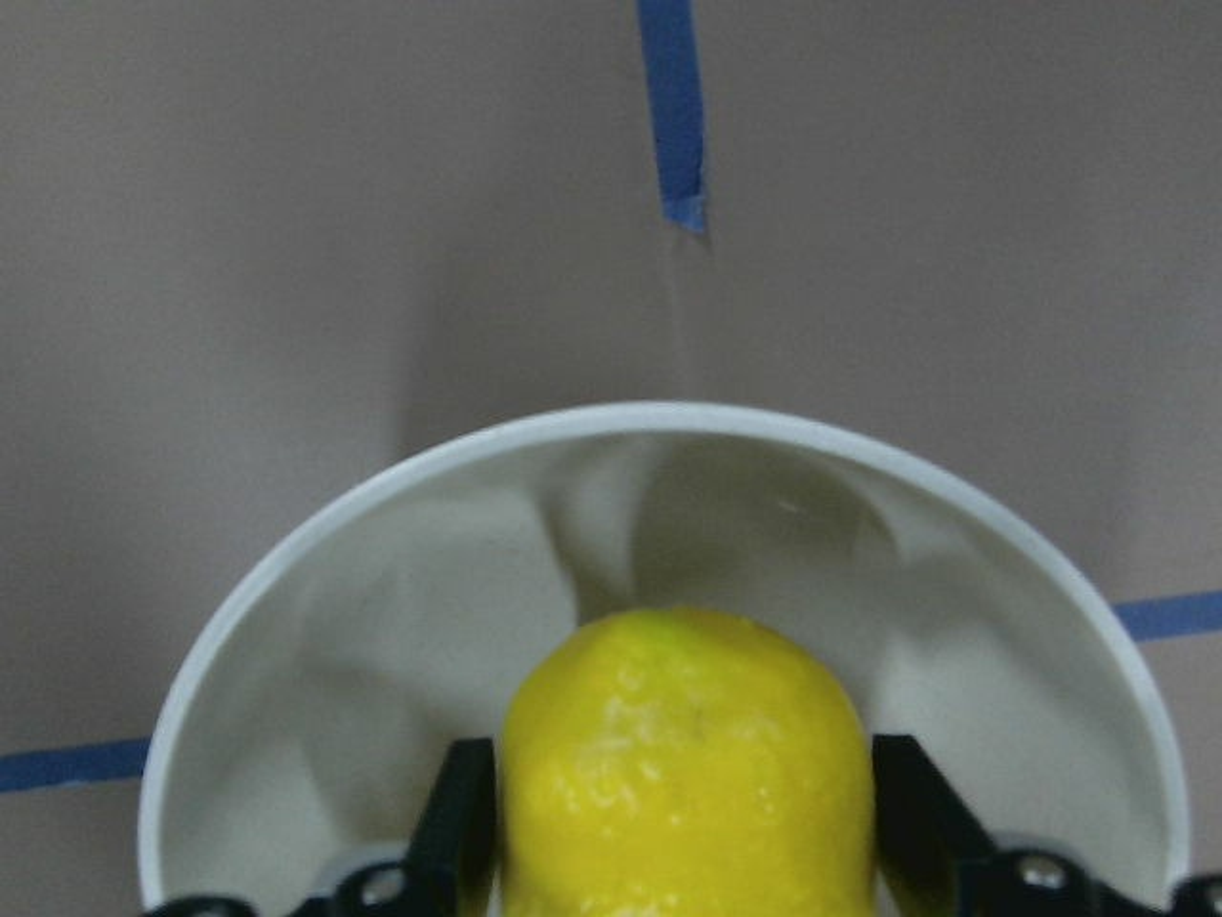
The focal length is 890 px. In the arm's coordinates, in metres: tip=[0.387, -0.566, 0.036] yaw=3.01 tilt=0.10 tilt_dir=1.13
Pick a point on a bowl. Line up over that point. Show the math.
Bowl: at (384, 635)
Spot straight below the gripper: (680, 778)
Offset right in the picture ≈ -0.058 m
Offset up in the picture ≈ 0.020 m
Picture right, in the arm's axes = (cos(yaw), sin(yaw)) = (cos(3.01), sin(3.01)) = (-0.991, 0.131)
Picture up, in the arm's axes = (-sin(yaw), cos(yaw)) = (-0.131, -0.991)
Move = offset right * picture right + offset up * picture up = -0.058 * (-0.991, 0.131) + 0.020 * (-0.131, -0.991) = (0.055, -0.027) m
Target = tip + move = (0.387, -0.566) + (0.055, -0.027) = (0.442, -0.593) m
Length of the move = sqrt(0.055^2 + (-0.027)^2) = 0.061 m
Already lined up (within 0.02 m)? 0.061 >= 0.02, so no
